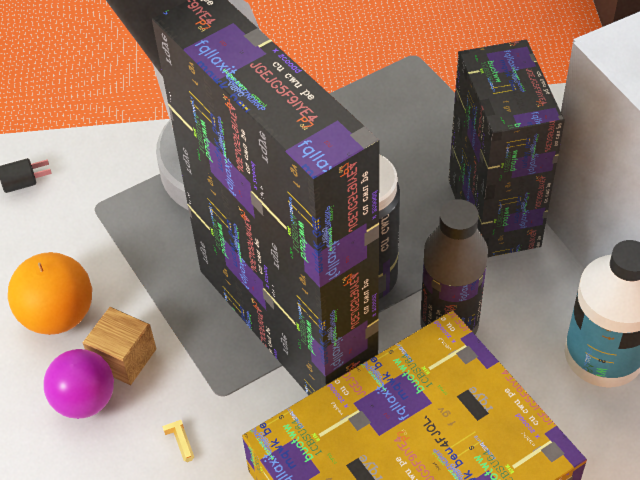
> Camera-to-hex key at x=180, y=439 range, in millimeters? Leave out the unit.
976
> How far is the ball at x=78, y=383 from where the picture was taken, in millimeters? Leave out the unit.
960
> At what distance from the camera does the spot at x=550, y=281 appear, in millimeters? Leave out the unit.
1070
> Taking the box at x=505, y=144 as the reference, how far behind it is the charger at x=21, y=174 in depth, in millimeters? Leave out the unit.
179
